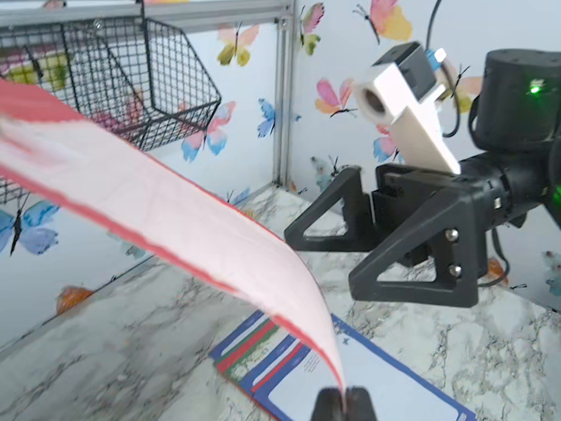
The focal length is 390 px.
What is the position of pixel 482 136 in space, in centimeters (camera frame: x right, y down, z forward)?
(14.6, -4.9, 26.1)

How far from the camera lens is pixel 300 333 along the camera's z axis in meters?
0.093

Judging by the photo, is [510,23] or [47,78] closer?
[47,78]

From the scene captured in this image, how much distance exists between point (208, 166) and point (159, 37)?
0.931 feet

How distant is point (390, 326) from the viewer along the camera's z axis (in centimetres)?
65.0

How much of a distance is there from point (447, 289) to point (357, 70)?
68.0 centimetres

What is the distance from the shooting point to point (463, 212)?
195mm

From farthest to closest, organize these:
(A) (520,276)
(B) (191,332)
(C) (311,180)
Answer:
(C) (311,180)
(A) (520,276)
(B) (191,332)

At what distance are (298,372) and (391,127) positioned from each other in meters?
0.431

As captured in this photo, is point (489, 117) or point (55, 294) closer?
point (489, 117)

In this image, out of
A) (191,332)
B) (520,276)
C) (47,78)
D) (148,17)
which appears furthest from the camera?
(520,276)

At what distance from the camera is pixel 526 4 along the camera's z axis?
572 mm

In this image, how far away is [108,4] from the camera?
21.41 inches

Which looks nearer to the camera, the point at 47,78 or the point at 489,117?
the point at 489,117

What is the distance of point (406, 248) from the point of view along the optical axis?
0.650 feet

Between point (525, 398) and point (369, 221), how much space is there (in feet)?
1.504

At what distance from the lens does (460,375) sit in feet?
1.909

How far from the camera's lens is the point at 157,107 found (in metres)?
0.636

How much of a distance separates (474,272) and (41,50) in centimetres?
53.3

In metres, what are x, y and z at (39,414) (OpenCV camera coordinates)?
(-0.284, 0.227, 0.538)

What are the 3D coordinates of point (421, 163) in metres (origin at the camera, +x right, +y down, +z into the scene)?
(0.096, -0.030, 0.252)

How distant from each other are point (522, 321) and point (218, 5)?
0.751 meters

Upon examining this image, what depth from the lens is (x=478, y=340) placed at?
24.88 inches
